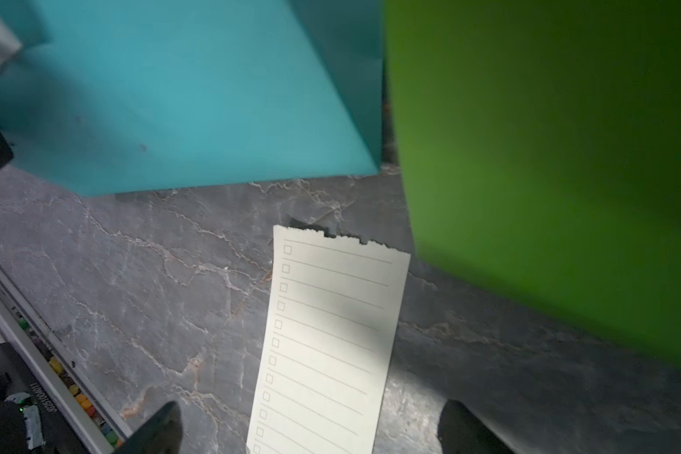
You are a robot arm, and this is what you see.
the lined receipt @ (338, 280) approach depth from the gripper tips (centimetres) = 6.6
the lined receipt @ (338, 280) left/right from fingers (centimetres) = right by 1.3
